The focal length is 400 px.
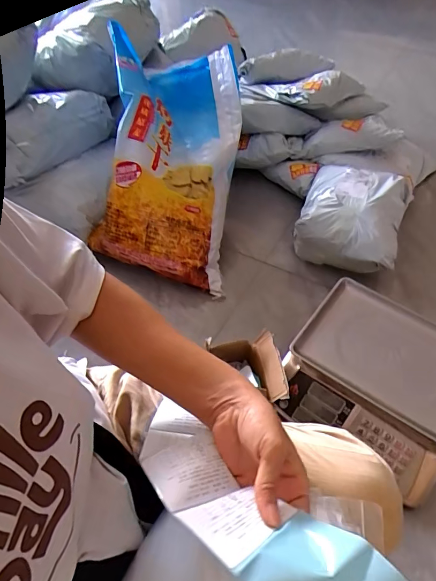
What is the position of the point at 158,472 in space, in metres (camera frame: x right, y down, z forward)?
(-0.050, 0.153, 0.331)

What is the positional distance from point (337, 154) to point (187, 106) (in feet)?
1.51

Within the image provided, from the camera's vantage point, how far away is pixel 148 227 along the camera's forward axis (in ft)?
3.14

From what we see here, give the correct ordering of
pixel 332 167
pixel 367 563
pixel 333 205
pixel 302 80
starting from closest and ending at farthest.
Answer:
pixel 367 563 < pixel 333 205 < pixel 332 167 < pixel 302 80

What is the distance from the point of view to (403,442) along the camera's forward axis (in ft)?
2.35

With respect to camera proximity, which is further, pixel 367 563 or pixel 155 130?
pixel 155 130

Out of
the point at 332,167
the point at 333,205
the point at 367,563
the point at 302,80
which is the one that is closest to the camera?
the point at 367,563

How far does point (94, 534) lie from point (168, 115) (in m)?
0.95

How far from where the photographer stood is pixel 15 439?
0.25m

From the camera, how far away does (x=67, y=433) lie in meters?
0.29

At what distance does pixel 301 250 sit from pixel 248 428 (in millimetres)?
784

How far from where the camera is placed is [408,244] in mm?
1153

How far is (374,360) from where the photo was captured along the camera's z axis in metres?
0.78

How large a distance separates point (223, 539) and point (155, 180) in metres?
0.81

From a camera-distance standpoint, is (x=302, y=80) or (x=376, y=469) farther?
(x=302, y=80)

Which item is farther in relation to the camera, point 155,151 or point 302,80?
point 302,80

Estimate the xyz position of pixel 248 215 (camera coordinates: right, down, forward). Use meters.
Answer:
(0.092, -0.225, 1.185)

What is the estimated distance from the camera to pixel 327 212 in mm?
967

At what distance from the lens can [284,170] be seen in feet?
4.04

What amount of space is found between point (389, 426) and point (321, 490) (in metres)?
0.44

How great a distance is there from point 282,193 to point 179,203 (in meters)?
0.43

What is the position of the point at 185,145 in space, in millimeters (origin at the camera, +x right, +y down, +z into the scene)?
(-86, -387, 1054)

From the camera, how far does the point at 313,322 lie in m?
0.83
